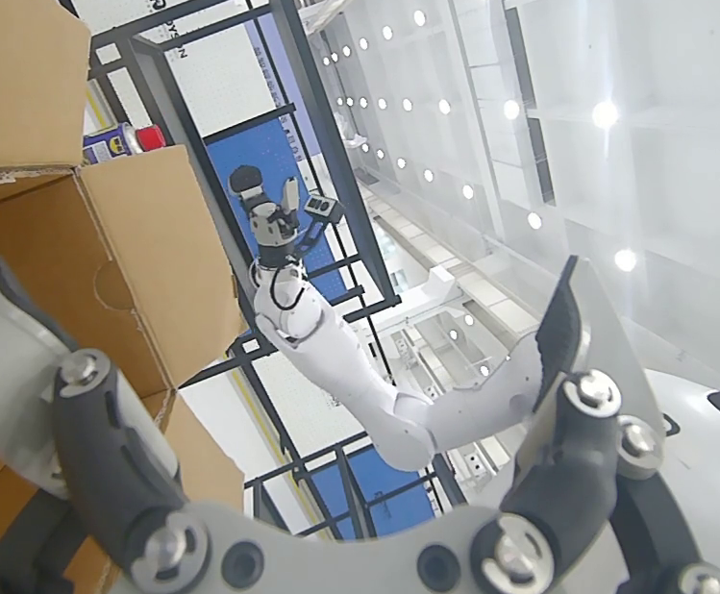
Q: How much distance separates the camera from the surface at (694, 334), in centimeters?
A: roughly 528.7 centimeters
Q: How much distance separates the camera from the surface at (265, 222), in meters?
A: roughly 0.669 meters
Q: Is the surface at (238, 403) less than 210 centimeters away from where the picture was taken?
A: nope
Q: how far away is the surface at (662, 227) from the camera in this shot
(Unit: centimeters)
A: roughly 514.0 centimeters
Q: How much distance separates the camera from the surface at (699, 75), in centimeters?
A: roughly 418.8 centimeters
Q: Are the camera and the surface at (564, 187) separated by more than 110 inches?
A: yep
